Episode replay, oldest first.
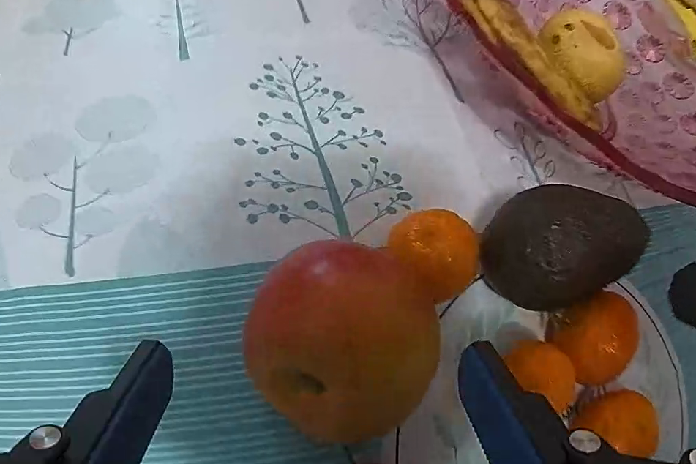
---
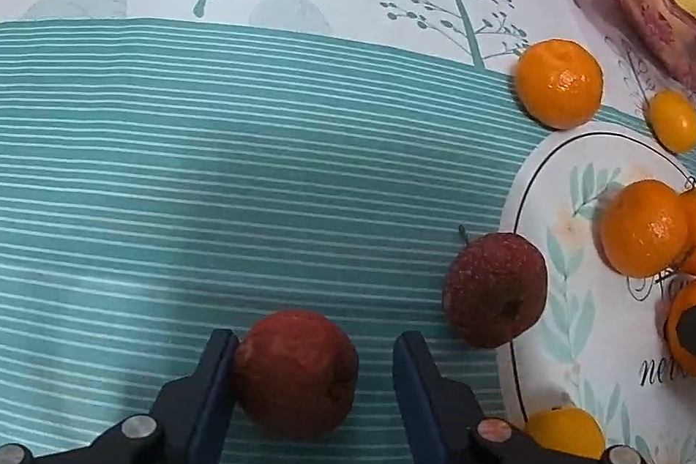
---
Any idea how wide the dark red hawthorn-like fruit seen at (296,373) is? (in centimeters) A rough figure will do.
3 centimetres
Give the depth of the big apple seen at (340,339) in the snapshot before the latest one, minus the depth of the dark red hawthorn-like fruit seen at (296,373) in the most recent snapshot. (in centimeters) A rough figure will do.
3 centimetres
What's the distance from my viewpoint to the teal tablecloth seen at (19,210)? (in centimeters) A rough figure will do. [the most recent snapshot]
13 centimetres
